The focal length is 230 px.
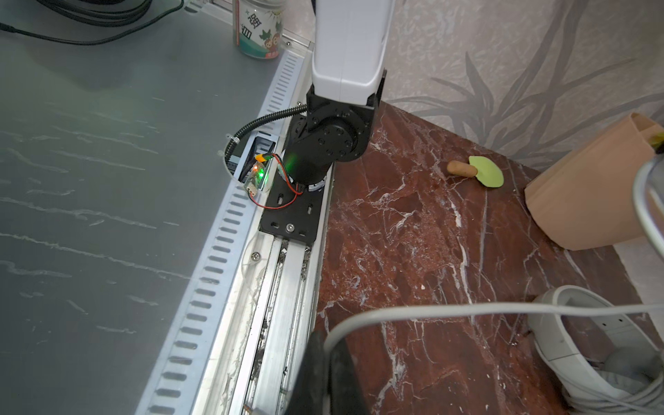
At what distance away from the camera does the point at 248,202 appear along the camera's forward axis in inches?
11.52

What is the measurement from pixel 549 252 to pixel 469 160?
0.734 feet

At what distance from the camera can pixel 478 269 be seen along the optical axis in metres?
0.376

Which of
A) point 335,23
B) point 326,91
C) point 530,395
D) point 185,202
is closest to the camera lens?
point 335,23

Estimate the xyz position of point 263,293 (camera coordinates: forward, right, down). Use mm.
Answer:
(254, -65, 85)

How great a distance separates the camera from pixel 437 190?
0.426 metres

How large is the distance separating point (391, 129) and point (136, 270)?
1.452ft

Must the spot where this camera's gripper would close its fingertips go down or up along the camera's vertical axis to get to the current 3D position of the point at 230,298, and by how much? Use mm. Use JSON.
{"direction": "down", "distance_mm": 36}

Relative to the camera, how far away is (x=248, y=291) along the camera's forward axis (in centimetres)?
25.0

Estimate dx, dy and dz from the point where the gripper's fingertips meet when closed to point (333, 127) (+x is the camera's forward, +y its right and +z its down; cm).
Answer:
(11.0, 1.0, -11.7)

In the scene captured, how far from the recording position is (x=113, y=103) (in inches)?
11.43

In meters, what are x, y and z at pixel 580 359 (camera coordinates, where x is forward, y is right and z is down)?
(0.284, 0.313, 0.171)

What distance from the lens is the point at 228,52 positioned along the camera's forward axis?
0.400 metres

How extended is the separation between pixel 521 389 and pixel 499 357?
41mm

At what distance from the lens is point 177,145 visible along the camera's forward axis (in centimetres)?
29.5

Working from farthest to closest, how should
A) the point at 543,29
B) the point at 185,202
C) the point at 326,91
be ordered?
the point at 543,29
the point at 185,202
the point at 326,91

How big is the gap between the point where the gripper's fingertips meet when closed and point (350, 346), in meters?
0.193

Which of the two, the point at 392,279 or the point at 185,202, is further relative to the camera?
the point at 392,279

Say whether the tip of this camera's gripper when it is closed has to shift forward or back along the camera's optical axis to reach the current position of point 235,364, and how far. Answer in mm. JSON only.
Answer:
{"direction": "forward", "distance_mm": 125}

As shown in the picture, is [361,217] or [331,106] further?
[361,217]

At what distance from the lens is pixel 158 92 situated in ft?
1.047

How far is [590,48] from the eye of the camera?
1.447 feet

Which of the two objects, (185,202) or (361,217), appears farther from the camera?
(361,217)

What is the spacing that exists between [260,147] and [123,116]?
16.5cm

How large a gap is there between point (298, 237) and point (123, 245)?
17.5cm

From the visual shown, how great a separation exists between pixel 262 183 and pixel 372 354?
0.762 feet

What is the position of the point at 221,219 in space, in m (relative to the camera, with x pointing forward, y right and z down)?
(0.273, -0.118, 0.011)
